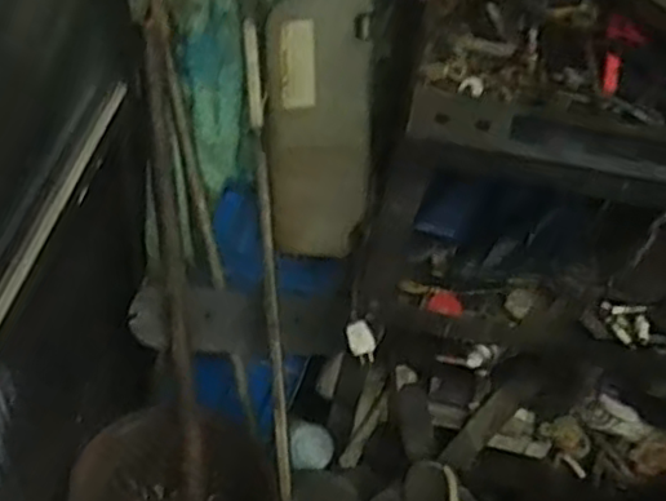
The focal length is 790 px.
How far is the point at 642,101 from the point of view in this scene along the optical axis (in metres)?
0.924

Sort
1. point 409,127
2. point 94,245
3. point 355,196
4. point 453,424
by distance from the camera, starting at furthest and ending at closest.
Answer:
point 453,424, point 355,196, point 94,245, point 409,127

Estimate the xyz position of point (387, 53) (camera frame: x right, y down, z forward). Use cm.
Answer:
(6.7, -25.1, 106.1)

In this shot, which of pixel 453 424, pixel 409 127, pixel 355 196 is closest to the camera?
pixel 409 127

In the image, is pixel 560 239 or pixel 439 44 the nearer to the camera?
pixel 439 44

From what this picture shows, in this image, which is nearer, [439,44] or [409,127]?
[409,127]

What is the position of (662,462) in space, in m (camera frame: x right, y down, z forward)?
(0.532, 0.349, 1.322)

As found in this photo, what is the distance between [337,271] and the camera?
3.870ft

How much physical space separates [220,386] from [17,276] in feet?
1.486

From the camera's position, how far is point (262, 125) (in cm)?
104.1

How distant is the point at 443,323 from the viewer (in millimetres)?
1090

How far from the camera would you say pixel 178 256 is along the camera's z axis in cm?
105.7

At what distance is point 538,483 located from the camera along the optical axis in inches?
52.57

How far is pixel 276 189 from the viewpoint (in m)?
1.055

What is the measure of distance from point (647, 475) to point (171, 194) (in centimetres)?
90.6

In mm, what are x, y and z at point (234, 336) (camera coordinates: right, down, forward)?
(-145, 125, 1128)

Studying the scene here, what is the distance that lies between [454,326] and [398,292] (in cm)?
9.2

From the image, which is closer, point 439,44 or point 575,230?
point 439,44

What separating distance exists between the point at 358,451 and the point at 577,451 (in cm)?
37.2

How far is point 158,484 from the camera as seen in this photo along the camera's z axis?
4.083 ft

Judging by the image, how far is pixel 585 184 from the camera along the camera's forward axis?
33.42 inches

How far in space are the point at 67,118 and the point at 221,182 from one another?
275 mm

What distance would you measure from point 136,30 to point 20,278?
0.372 metres
